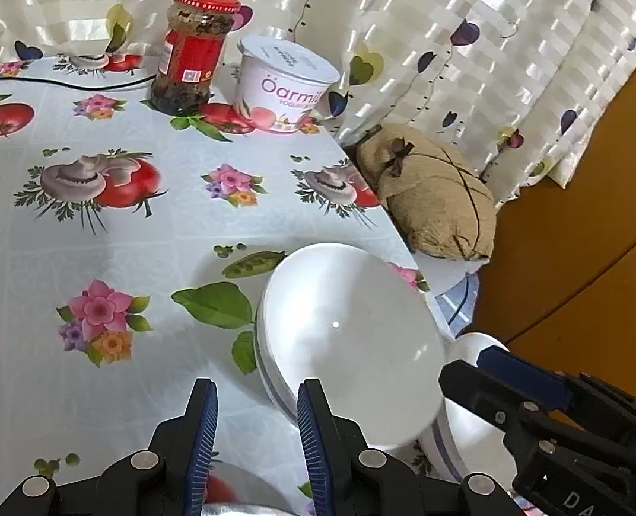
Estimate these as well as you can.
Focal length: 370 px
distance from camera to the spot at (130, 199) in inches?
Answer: about 9.8 inches
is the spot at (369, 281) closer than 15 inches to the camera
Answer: yes
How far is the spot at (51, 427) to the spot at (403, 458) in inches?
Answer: about 8.7 inches
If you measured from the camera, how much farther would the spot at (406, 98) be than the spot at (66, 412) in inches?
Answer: about 20.0 inches
